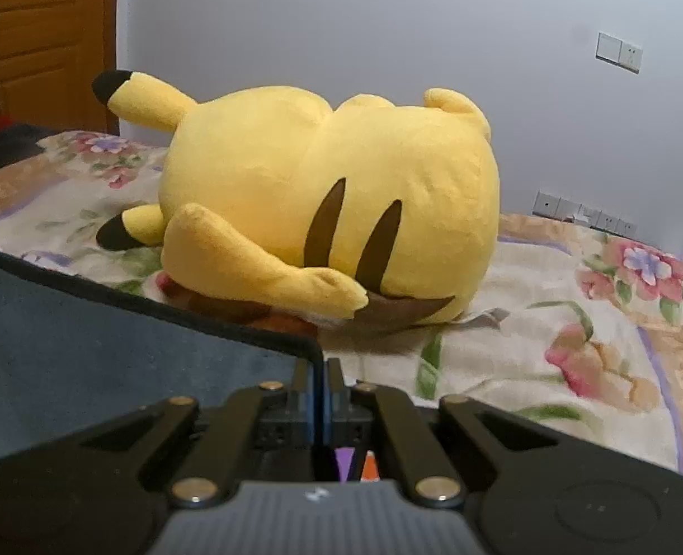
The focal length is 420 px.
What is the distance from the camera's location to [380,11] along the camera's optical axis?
46.93 inches

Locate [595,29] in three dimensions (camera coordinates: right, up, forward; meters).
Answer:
(0.856, 0.808, 0.998)

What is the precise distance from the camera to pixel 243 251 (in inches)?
13.73

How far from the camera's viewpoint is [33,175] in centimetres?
60.9

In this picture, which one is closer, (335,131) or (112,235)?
(335,131)

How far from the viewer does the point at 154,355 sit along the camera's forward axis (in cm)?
15.7

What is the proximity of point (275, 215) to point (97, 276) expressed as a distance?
10.01 inches

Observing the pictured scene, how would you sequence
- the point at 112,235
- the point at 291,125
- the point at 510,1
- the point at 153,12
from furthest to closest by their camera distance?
the point at 153,12 > the point at 510,1 > the point at 112,235 > the point at 291,125

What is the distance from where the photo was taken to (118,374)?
0.158 meters

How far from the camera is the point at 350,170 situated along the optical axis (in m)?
0.387

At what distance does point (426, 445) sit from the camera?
0.231 feet

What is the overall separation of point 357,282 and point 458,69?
1.151 meters

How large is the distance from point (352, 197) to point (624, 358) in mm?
402

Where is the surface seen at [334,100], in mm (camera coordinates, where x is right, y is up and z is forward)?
(-21, 638, 1407)

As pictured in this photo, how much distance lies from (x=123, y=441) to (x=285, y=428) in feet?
0.120

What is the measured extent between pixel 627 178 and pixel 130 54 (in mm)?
2117

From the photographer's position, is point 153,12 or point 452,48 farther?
point 153,12

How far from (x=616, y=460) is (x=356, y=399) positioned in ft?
0.208

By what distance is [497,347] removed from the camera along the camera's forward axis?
436 millimetres

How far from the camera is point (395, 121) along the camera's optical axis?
0.390 meters

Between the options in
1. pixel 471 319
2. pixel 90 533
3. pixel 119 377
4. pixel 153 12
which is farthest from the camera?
pixel 153 12

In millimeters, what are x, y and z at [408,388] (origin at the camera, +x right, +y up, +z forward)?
(67, -109, 397)
